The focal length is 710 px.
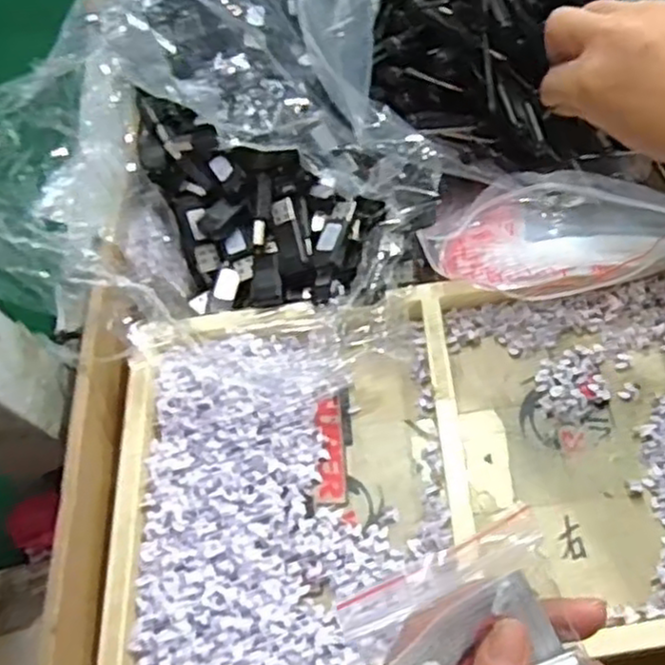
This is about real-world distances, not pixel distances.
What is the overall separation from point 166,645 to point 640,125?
0.314m

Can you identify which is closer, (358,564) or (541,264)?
(358,564)

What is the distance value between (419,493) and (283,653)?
0.092 meters

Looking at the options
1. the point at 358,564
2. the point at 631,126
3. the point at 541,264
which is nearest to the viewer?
the point at 631,126

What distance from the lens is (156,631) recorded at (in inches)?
13.32

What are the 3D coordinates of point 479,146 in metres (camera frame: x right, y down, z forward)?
(0.088, -0.111, 0.408)

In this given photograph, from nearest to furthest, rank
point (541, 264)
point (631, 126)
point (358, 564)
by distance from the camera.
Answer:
point (631, 126), point (358, 564), point (541, 264)

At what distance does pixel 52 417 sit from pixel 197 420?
0.216 ft

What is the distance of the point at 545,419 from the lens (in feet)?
1.180

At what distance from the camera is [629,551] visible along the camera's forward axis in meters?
0.321

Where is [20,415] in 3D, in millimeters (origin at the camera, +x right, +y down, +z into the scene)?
(-133, 35, 343)

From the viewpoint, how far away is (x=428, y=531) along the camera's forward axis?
342 millimetres

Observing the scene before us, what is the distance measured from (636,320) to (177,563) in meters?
0.265

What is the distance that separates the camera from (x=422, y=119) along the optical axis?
1.254ft

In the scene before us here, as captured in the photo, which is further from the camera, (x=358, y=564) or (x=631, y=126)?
(x=358, y=564)

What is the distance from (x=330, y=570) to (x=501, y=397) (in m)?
0.121

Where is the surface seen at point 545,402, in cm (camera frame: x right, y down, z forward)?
(11.3, 3.7, 36.2)

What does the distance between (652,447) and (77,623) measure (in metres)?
0.272

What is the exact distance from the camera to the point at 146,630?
340 mm

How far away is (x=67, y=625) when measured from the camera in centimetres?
31.9

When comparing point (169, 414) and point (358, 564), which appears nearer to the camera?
point (358, 564)

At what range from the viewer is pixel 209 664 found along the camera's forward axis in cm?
32.7

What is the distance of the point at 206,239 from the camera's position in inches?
16.64
